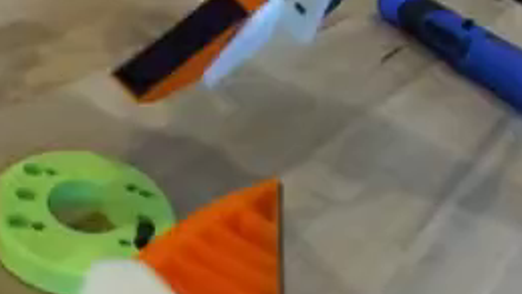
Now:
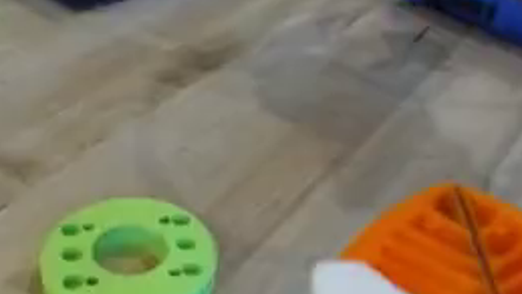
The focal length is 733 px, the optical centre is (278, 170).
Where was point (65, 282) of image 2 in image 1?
[10, 220]
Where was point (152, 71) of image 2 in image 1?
[126, 26]
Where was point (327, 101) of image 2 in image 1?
[296, 96]
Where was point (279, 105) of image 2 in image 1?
[248, 89]
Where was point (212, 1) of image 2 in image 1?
out of view
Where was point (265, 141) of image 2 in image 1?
[230, 121]
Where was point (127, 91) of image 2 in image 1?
[99, 41]
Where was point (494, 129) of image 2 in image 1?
[449, 158]
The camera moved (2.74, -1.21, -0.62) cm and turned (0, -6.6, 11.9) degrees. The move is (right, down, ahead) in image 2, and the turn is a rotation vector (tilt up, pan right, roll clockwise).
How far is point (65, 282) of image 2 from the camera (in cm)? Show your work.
Same point in image 1: (10, 220)
Lens distortion: small
With the camera's turn undone = (10, 220) rotated by (0, 6.6, -11.9) degrees = (117, 262)
Shift in x = 117 − 65 = 52 px
Pixels from centre = 117 − 278 = -161 px
Depth = (focal length × move right − pixels from centre × move ahead) ÷ shift = (733 × 2.74 − (-161) × (-0.62)) ÷ 52 = (2008.42 − 99.82) ÷ 52 = 1908.6 ÷ 52 = 36.7 cm
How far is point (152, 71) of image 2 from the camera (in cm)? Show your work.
Same point in image 1: (126, 26)
Lens distortion: small
With the camera's turn undone = (126, 26) rotated by (0, 6.6, -11.9) degrees = (186, 54)
Shift in x = 186 − 152 = 34 px
Pixels from centre = 186 − 278 = -92 px
Depth = (focal length × move right − pixels from centre × move ahead) ÷ shift = (733 × 2.74 − (-92) × (-0.62)) ÷ 34 = (2008.42 − 57.04) ÷ 34 = 1951.38 ÷ 34 = 57.4 cm
